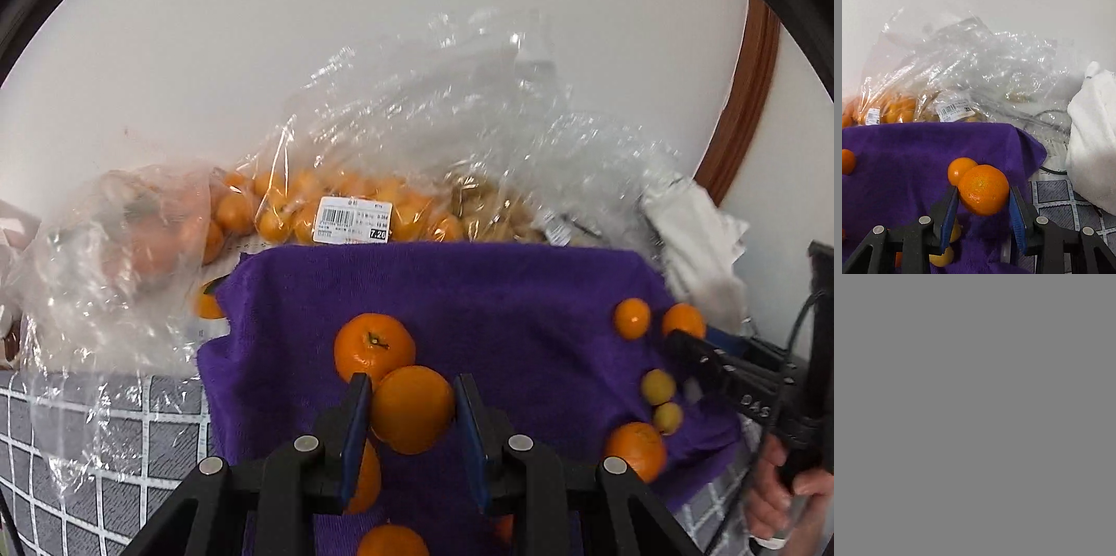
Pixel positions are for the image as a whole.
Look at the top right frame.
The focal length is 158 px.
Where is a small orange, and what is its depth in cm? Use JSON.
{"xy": [958, 172], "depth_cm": 15.6}
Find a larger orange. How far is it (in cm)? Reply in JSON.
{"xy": [984, 189], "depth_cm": 10.5}
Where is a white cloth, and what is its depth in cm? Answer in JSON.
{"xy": [1108, 140], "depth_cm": 12.2}
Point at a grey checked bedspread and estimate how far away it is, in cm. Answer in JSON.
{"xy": [1070, 201], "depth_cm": 14.8}
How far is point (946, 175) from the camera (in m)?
0.184
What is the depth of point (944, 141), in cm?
20.2
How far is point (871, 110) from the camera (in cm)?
25.9
